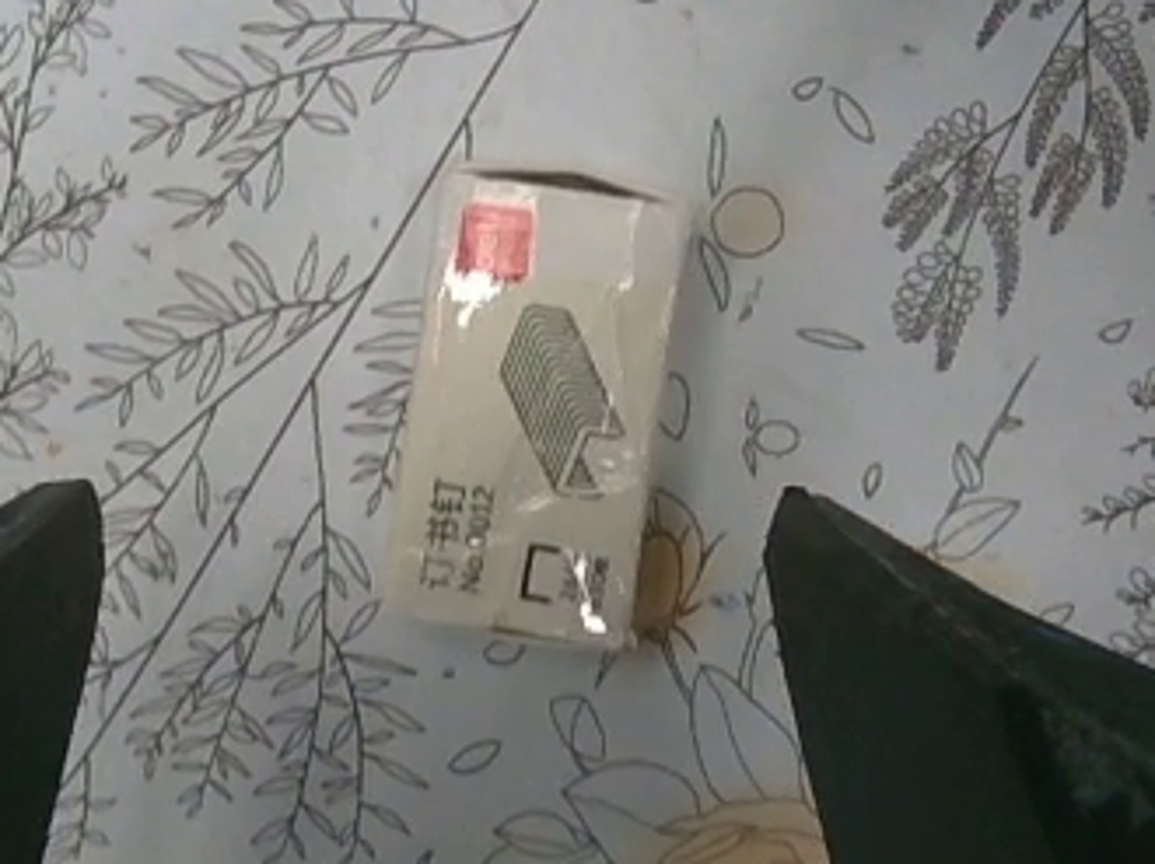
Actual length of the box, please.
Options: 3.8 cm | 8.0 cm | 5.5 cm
5.5 cm
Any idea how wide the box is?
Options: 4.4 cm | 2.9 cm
2.9 cm
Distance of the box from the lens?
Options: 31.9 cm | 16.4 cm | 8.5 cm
16.4 cm
